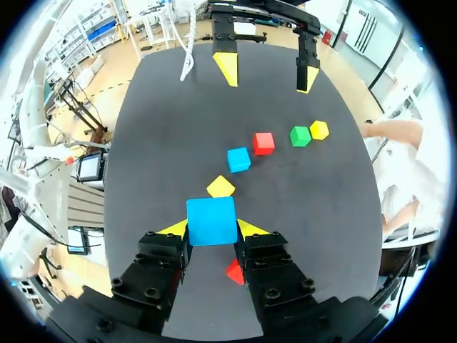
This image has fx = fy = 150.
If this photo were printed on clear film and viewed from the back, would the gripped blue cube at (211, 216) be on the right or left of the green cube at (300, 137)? Right.
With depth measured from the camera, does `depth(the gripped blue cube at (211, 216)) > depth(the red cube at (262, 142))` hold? No.
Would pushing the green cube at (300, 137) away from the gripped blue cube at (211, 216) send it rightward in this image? Yes.
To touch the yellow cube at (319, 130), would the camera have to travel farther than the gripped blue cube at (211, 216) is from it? Yes.
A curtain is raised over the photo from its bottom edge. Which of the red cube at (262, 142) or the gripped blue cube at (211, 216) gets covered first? The gripped blue cube.
